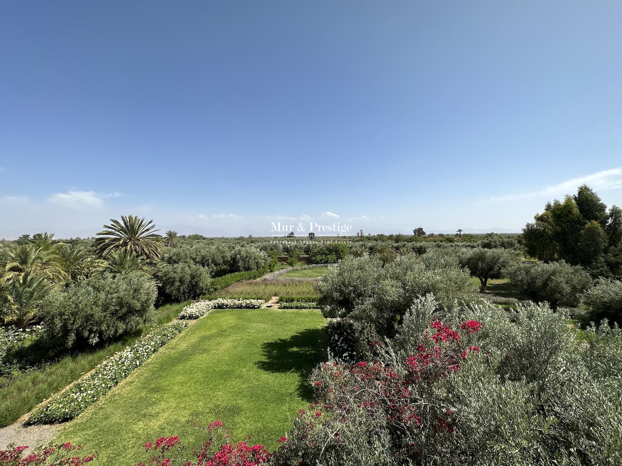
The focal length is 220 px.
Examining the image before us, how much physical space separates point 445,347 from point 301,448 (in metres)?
3.28

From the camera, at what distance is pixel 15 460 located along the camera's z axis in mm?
4910

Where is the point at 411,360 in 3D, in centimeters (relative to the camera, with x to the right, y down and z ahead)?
(192, 244, 426)

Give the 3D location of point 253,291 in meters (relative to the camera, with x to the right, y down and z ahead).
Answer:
(-5.90, 6.00, 22.84)

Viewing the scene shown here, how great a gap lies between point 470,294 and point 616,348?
18.6ft

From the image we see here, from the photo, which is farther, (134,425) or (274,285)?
(274,285)

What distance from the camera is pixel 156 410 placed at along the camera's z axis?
7.28 metres

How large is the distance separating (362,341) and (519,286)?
16961 mm

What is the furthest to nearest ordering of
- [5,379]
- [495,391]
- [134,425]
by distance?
[5,379] > [134,425] > [495,391]

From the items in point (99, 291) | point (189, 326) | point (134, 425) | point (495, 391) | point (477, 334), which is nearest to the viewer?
point (495, 391)

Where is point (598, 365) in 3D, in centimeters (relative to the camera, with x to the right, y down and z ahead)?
(570, 263, 441)

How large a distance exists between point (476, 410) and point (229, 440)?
619 cm

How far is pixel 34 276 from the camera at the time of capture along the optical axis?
13461 millimetres

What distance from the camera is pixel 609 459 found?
2.19 m

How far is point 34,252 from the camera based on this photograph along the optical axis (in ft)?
51.2

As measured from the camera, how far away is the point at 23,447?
4773 mm

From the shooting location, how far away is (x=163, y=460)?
5.12 m

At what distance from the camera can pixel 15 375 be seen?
8875 millimetres

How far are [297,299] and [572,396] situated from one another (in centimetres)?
1850

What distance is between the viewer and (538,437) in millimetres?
2748

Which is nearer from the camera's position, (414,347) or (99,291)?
(414,347)

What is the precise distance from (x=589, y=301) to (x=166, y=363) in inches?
806

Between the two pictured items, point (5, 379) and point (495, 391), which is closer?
point (495, 391)
